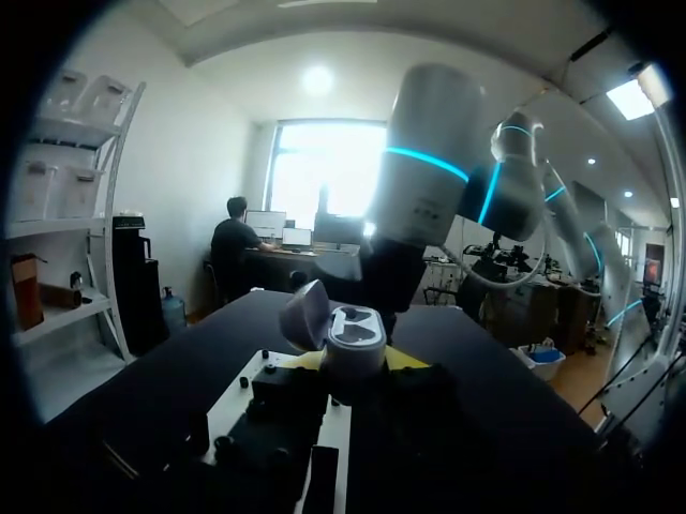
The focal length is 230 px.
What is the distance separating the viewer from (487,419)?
0.19 metres

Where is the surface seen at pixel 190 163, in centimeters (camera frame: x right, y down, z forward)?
(-153.7, -93.0, 156.7)

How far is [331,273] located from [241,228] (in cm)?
190.6

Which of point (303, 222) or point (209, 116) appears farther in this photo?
point (303, 222)

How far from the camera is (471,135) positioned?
0.535 ft

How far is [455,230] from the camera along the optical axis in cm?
264.2

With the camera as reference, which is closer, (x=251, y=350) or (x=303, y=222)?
(x=251, y=350)

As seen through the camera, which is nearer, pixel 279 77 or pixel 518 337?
pixel 518 337

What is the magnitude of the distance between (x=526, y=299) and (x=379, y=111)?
2.48 meters

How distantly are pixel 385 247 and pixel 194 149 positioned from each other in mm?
2318

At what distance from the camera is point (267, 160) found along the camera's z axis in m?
2.62

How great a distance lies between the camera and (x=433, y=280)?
2329 millimetres

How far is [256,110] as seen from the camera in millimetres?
2182

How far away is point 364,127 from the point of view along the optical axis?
2498mm

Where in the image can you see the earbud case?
(353, 341)

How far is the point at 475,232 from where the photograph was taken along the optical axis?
262.4 cm

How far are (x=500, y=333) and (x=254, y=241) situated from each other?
91.37 inches

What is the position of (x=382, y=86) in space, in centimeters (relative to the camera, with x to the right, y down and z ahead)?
(29.4, -178.7, 177.0)
